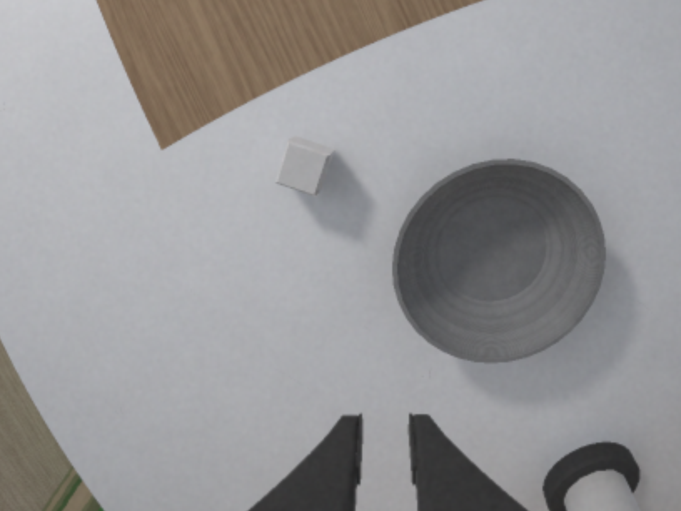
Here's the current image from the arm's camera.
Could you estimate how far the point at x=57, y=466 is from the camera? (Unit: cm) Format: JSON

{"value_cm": 169.7}

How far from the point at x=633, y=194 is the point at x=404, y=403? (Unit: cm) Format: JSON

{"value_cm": 22.4}

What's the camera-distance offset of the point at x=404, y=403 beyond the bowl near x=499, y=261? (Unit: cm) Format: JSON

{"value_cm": 5.2}

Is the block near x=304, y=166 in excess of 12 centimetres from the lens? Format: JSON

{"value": true}

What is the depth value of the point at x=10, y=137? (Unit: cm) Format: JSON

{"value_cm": 31.6}

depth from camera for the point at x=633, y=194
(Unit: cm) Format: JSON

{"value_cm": 27.9}

